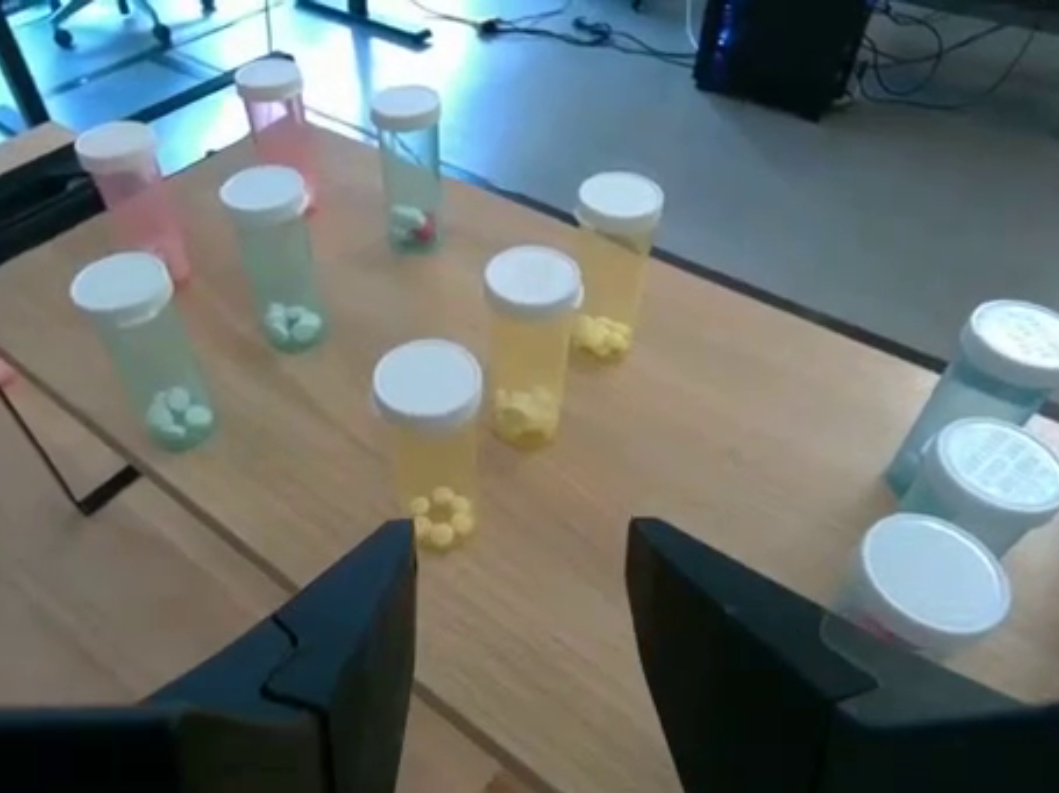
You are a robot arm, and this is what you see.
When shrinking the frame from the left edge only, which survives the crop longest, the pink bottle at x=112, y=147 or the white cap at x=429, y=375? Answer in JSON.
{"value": "the white cap"}

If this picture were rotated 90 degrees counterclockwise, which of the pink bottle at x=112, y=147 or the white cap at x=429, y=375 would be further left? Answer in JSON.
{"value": "the pink bottle"}

